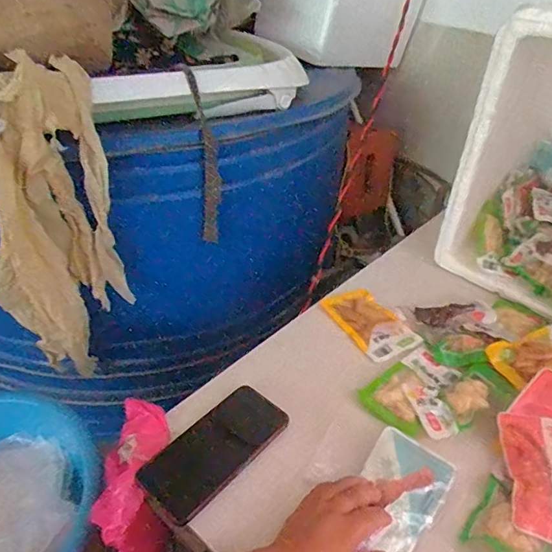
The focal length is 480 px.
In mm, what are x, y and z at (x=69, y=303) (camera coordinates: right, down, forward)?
(-317, 42, 744)

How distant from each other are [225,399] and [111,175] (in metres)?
0.360

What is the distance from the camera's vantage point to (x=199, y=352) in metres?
0.984

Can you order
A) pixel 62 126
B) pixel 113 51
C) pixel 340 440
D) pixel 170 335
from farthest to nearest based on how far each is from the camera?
pixel 170 335 → pixel 113 51 → pixel 62 126 → pixel 340 440

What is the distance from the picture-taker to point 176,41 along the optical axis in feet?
2.816

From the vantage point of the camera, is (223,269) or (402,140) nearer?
(223,269)

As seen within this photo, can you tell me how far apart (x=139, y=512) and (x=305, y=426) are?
7.54 inches

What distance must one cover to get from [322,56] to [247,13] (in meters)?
0.171

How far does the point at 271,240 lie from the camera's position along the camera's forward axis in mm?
932

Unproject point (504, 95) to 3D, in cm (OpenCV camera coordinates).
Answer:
(30.7, -24.2, 64.1)

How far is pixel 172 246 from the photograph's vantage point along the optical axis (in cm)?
81.4

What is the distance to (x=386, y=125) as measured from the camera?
3.947ft

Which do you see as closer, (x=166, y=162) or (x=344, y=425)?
(x=344, y=425)

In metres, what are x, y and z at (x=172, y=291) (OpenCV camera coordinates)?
(-0.186, 0.027, 0.864)

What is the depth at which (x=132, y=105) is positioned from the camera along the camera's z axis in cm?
68.9

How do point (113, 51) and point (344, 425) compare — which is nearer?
point (344, 425)

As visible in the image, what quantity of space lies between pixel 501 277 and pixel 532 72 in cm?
29.8

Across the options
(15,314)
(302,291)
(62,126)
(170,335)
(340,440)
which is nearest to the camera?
(340,440)

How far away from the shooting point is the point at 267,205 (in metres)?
0.868

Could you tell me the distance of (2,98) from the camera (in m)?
0.547

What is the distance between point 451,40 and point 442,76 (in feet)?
0.265

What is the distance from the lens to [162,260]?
0.820 m

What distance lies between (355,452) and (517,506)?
0.160 meters
